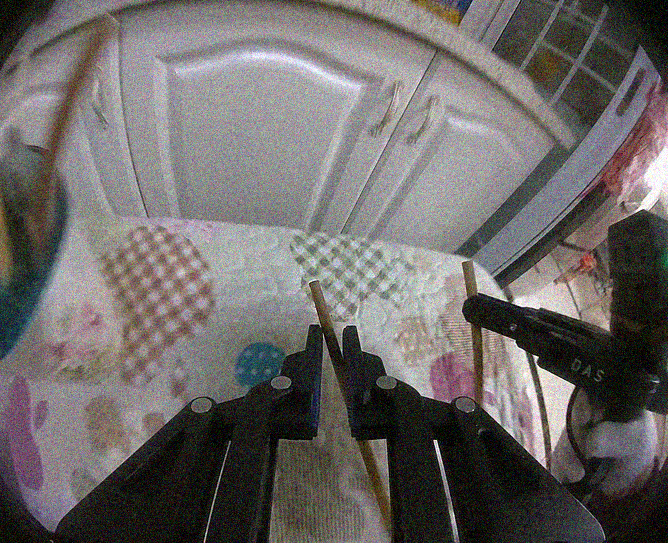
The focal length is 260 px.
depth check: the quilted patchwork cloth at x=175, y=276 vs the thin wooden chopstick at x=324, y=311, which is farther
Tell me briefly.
the quilted patchwork cloth
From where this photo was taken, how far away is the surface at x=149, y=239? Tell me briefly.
Maybe 19.5 centimetres.
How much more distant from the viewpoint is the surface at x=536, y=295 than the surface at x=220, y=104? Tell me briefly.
By about 93.2 centimetres.
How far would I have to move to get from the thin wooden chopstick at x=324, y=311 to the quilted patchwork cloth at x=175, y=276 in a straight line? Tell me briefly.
About 13.4 centimetres.
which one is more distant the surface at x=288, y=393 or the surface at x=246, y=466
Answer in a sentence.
The surface at x=288, y=393 is the more distant one.
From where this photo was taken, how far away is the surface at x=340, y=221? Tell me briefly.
Maybe 57.1 centimetres.
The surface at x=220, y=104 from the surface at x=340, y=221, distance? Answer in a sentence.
It comes to 36.1 centimetres.
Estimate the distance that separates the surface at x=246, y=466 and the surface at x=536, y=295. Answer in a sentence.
That's roughly 174.3 centimetres.
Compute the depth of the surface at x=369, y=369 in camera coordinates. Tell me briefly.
8.8 centimetres from the camera.
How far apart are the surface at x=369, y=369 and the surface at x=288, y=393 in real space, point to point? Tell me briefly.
roughly 3.0 centimetres
